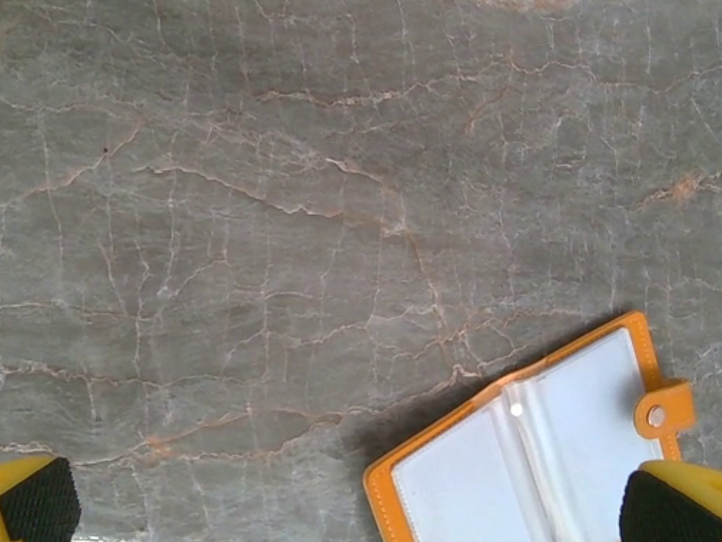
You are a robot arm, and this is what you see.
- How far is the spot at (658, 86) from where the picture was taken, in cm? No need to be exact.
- Approximately 28 cm.
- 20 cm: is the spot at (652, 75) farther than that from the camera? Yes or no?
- Yes.
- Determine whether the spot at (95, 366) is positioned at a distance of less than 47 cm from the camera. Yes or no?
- Yes.
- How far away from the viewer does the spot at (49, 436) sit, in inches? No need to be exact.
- Approximately 7 in.
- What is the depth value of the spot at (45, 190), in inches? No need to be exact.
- Approximately 7 in.
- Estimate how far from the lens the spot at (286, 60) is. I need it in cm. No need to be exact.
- Approximately 21 cm.
